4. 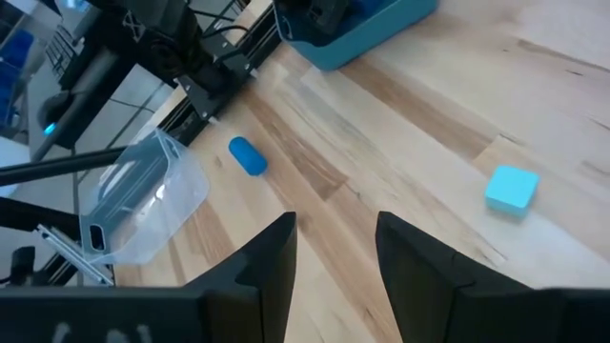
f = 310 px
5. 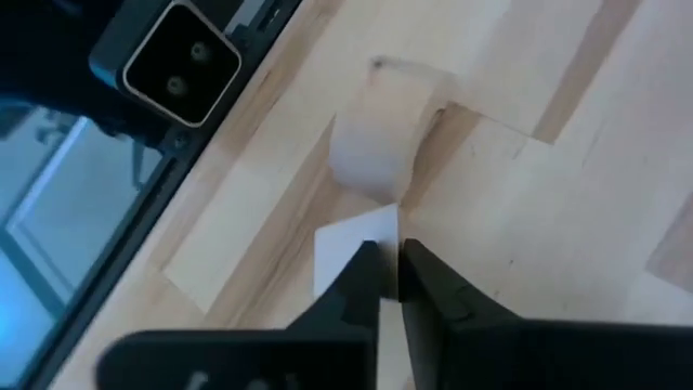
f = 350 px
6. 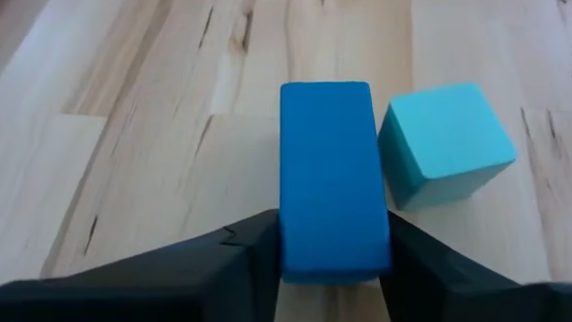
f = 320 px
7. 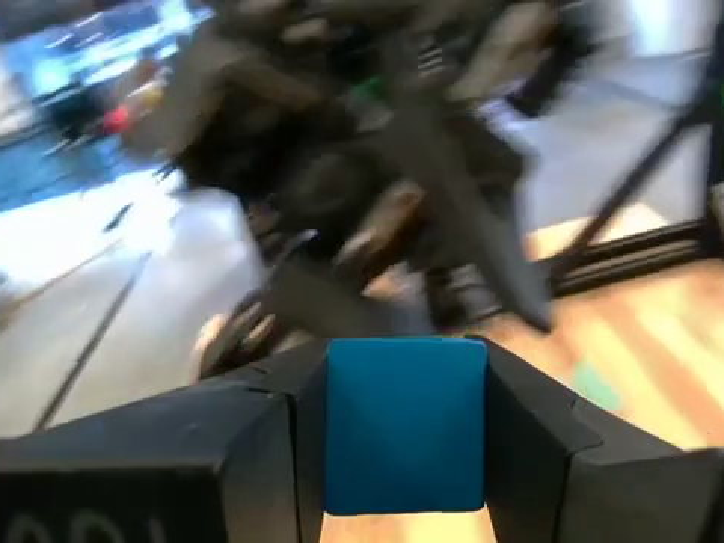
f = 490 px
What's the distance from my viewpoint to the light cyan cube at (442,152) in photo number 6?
Approx. 9.4 centimetres.
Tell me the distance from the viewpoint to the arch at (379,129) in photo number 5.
Approx. 12.4 centimetres.
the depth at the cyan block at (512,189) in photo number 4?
Approx. 23.9 centimetres.
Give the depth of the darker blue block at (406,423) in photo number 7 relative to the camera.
Approx. 8.8 centimetres.
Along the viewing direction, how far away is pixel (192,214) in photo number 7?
Approx. 408.2 centimetres.
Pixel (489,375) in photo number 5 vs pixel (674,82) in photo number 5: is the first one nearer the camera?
Yes.
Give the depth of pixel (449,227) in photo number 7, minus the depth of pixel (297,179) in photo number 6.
6.2 centimetres.
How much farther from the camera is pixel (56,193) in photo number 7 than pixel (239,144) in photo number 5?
433.1 centimetres.
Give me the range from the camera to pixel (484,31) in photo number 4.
Approx. 33.7 centimetres.
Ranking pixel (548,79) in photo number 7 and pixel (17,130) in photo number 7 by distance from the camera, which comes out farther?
Pixel (17,130) in photo number 7.
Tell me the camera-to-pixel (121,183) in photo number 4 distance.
Approx. 53.5 centimetres.
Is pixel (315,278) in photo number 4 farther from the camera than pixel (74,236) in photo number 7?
No.
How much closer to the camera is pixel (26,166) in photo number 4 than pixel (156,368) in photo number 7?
186.3 centimetres.
